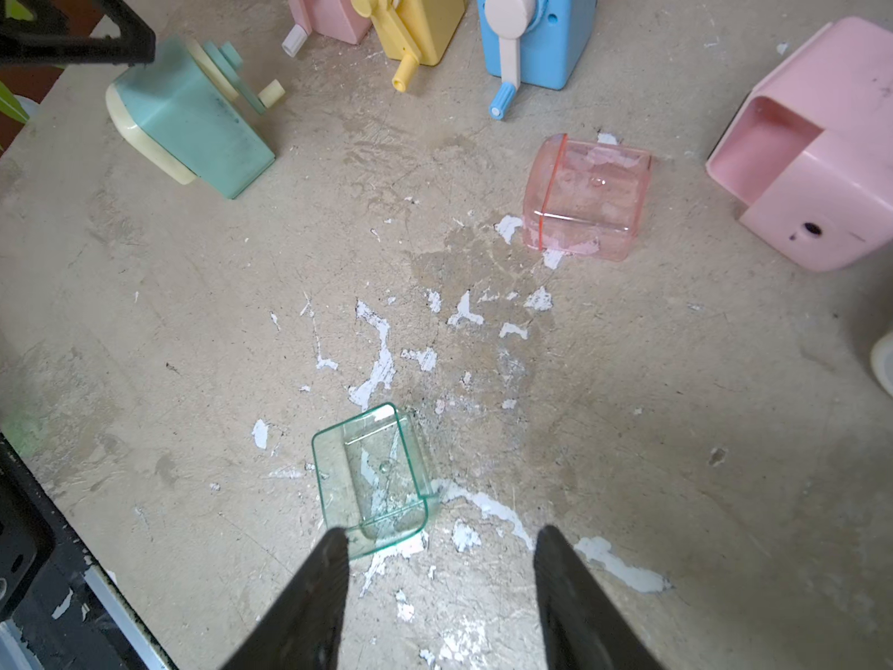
Which way is the pink tray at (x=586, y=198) from the hand, and how far along each of the hand's axes?
=> The fingertips need to go 3.0 inches to the right, 2.3 inches up and 5.7 inches forward.
By how much should the gripper move forward to bring its tips level with the empty pink sharpener?
=> The empty pink sharpener is 3.9 inches ahead.
Operator question: how far should I jog the arm left/right and up/down to center on the empty pink sharpener?
=> It needs 6.4 inches to the right and 3.3 inches up.
